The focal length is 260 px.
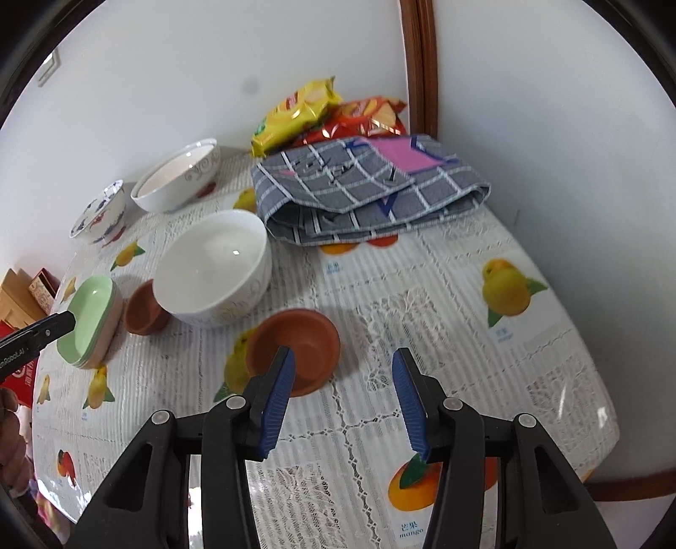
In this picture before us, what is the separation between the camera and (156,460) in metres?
0.04

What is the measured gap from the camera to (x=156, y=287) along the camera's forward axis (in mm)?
195

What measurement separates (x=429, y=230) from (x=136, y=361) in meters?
0.36

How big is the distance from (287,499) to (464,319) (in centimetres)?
20.3

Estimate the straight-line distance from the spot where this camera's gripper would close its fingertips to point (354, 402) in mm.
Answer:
70

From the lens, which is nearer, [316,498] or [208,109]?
[316,498]

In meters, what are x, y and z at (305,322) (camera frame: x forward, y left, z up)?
(0.199, 0.029, -0.027)

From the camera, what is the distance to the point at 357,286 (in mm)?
239

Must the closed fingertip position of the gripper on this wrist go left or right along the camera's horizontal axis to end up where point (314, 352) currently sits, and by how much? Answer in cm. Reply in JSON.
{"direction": "left", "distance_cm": 2.4}

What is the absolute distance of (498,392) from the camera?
164 millimetres

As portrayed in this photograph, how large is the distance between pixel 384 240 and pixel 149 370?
0.953 feet

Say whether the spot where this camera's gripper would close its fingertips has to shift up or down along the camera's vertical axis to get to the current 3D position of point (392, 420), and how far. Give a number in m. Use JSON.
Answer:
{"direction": "down", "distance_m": 0.058}

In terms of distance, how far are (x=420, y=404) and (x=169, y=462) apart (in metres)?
0.08

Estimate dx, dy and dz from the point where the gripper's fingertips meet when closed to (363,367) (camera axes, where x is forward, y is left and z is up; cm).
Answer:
(6.5, -1.4, -2.5)

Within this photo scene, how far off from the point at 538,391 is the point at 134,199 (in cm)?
58.8

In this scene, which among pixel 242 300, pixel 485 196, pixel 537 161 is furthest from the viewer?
pixel 537 161

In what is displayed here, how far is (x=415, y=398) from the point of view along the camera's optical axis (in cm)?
8.1

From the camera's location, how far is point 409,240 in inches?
10.29

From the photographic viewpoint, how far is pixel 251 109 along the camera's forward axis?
0.42 meters

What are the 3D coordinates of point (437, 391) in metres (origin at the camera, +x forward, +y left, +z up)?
(0.082, -0.033, -0.036)

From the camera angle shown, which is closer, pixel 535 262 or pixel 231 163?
pixel 535 262

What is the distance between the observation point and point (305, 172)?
12.11 inches

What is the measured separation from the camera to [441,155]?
0.29 m

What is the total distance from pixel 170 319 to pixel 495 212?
54.3 cm

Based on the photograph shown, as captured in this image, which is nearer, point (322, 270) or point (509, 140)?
point (322, 270)

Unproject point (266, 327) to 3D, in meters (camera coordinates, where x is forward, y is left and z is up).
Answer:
(0.195, 0.059, -0.031)

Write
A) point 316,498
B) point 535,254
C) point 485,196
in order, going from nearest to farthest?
point 316,498 → point 485,196 → point 535,254
